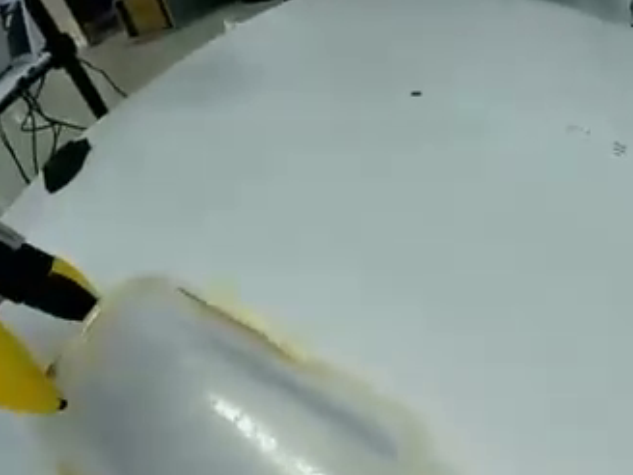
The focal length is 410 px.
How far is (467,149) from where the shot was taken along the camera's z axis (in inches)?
12.78

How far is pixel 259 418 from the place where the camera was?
204 mm

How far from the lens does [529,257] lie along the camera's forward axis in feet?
0.788

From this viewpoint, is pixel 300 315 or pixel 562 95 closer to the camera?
pixel 300 315

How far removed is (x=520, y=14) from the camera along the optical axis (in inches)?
22.62

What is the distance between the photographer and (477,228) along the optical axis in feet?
0.869

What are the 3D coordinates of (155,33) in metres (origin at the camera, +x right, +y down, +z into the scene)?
(-1.769, -2.391, 3.942)

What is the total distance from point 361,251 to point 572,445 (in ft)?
0.580

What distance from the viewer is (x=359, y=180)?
0.322 meters

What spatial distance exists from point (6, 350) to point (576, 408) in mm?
261

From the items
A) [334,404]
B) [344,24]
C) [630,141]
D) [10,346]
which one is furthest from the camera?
[344,24]

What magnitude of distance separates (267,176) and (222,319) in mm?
144

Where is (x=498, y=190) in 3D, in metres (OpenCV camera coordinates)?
(0.135, -0.041, 0.286)

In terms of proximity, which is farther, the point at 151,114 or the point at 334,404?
the point at 151,114

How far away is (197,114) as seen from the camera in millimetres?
481

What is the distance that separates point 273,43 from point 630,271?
586mm

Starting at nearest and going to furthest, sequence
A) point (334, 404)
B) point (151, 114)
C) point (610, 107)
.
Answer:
point (334, 404), point (610, 107), point (151, 114)

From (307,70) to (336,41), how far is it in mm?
104

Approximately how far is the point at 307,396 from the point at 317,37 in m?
0.555

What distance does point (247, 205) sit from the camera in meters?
0.331

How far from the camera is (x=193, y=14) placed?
397.0cm

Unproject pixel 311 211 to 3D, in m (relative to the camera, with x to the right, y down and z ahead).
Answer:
(-0.004, -0.020, 0.308)

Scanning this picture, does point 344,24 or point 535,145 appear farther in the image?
point 344,24
